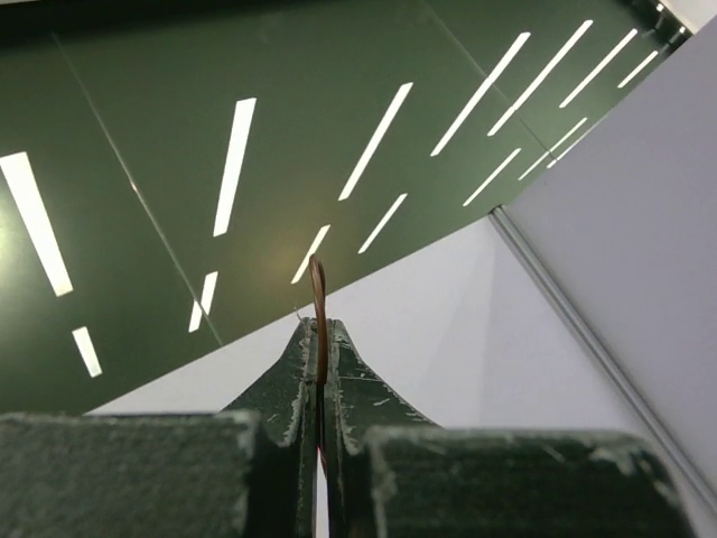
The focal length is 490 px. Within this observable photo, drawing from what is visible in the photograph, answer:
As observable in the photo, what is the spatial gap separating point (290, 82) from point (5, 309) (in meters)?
1.166

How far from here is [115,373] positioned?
1587 millimetres

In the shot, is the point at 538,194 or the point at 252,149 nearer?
the point at 538,194

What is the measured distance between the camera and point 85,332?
4.820ft

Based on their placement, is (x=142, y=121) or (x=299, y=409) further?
(x=142, y=121)

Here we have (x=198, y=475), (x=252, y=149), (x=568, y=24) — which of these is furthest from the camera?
(x=568, y=24)

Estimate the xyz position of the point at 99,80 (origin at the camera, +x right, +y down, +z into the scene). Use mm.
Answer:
(-722, -526, 1286)

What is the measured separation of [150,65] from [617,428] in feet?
4.860

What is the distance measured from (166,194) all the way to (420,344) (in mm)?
991

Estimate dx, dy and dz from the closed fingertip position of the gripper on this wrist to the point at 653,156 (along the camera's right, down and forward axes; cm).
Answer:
(48.6, -20.1, 66.4)

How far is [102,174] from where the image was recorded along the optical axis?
52.75 inches

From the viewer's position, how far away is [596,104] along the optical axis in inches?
112.53

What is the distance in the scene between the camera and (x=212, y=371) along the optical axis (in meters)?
0.776

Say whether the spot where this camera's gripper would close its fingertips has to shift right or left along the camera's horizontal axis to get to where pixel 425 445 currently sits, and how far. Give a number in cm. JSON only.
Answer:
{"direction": "right", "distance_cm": 1.6}

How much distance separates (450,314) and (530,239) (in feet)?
0.858

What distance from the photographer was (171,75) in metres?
1.400

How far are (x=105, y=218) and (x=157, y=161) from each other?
0.747 feet

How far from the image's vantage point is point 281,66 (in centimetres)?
164.3

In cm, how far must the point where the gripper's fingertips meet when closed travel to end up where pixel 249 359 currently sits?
69.0

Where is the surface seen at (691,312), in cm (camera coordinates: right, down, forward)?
(56.7, 7.4, 86.4)

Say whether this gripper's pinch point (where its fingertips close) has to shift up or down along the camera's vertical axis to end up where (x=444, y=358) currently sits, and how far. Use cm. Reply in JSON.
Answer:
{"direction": "down", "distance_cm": 14.7}

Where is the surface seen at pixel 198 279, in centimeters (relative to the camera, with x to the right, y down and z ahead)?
(-55.5, 3.7, 164.0)

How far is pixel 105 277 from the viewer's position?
1.450 m

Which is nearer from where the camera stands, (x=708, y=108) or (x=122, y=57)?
(x=708, y=108)

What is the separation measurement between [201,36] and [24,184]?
2.198ft

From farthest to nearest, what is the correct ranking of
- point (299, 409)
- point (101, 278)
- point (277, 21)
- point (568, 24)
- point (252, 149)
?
point (568, 24) > point (252, 149) > point (277, 21) > point (101, 278) > point (299, 409)

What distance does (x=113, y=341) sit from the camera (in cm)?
154.2
